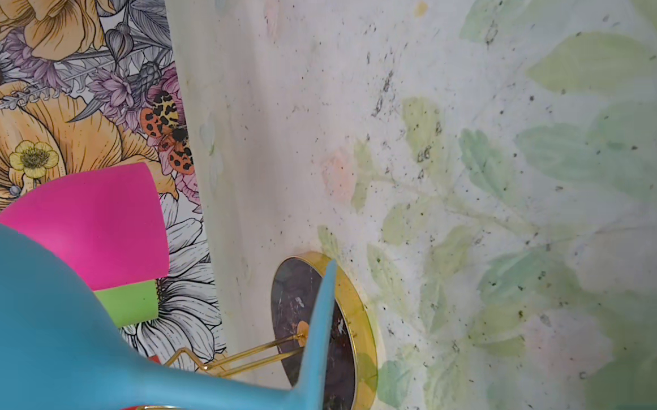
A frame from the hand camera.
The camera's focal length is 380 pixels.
### Looking from the camera, how much further away is pixel column 202, row 351 than pixel column 636, row 192?
(1) 51 cm (2) 25 cm (3) 103 cm
1

### am i right that pixel column 444, row 341 is further from camera than pixel column 253, row 8
(1) No (2) Yes
1

### Which object, pixel column 52, row 206 or pixel column 284, row 172, has more distance to the camera?
(1) pixel column 284, row 172 (2) pixel column 52, row 206
1

### Camera-to-pixel column 413, row 85 range?
(1) 25 cm (2) 16 cm
1

### If I drew a straight line from pixel column 52, row 206 to pixel column 284, row 172, how long would it be?
(1) 13 cm (2) 22 cm
2

### How much distance lies between pixel column 253, row 8 and pixel column 202, row 351, point to point?
(1) 113 cm (2) 499 cm (3) 54 cm (4) 237 cm
3

### What is the distance between pixel column 444, row 341 and pixel column 413, row 85, measured point to point?
(1) 8 cm (2) 15 cm
2

